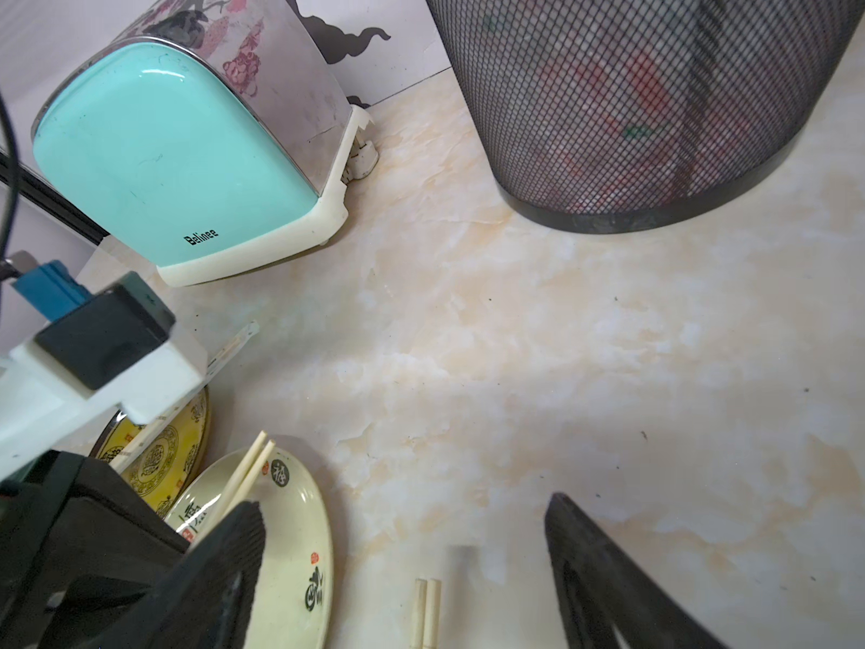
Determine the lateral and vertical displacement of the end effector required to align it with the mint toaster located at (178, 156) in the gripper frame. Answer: Left: 18.1 cm and up: 6.2 cm
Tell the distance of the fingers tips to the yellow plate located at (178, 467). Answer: 27.7 cm
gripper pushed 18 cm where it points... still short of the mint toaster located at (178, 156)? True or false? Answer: True
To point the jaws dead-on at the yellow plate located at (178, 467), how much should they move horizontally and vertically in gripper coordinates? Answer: Left: 18.3 cm and down: 14.8 cm
